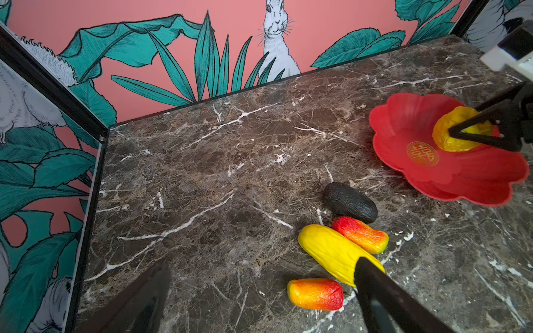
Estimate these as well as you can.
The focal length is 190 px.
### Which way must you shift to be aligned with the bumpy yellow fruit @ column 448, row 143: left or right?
Right

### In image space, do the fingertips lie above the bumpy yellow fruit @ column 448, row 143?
No

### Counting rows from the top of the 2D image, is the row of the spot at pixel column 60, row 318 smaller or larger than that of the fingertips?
Larger

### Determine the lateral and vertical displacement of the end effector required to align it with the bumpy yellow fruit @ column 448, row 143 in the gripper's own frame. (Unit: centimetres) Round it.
Right: 33 centimetres, down: 3 centimetres

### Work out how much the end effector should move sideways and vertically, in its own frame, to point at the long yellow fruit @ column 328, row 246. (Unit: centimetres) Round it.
Right: 10 centimetres, down: 14 centimetres

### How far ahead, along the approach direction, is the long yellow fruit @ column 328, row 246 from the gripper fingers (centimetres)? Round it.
13 centimetres

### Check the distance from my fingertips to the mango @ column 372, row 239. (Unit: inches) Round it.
11 inches

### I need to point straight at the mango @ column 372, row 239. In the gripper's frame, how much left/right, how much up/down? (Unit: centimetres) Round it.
Right: 17 centimetres, down: 14 centimetres

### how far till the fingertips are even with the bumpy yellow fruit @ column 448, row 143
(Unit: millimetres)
242 millimetres

